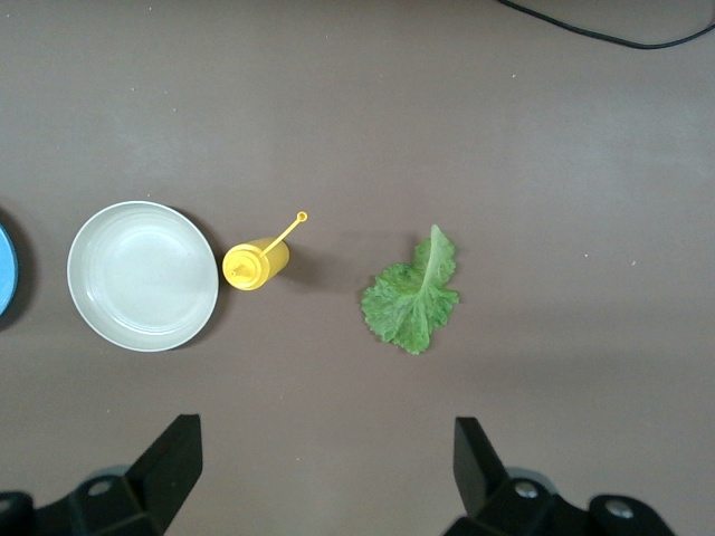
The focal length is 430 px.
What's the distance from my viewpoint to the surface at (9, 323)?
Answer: Approx. 593mm
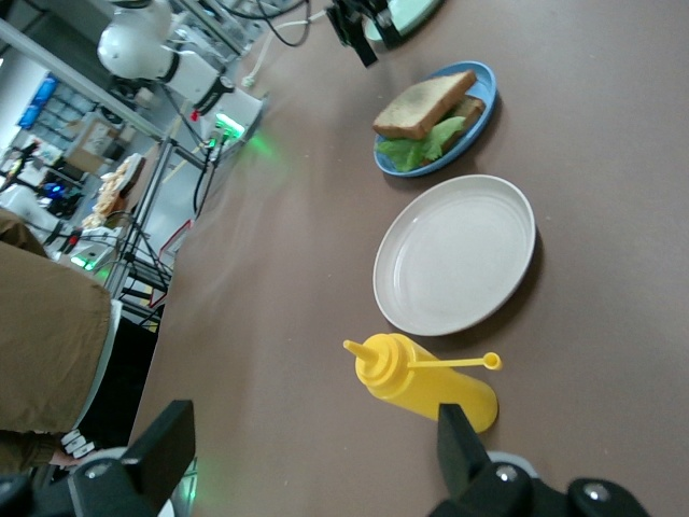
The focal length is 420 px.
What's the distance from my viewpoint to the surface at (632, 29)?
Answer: Approx. 462mm
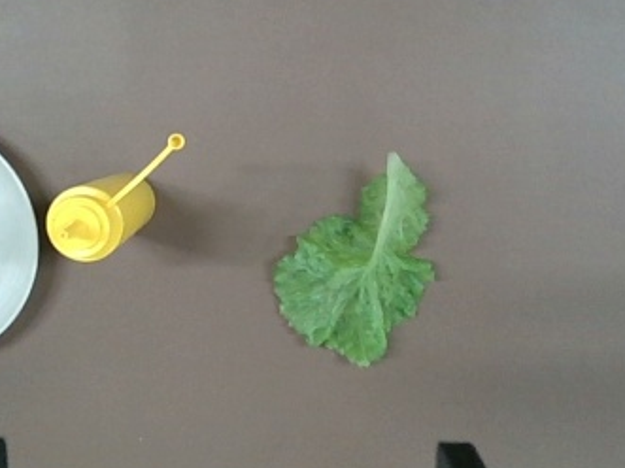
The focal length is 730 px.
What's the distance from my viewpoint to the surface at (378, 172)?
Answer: Approx. 588mm
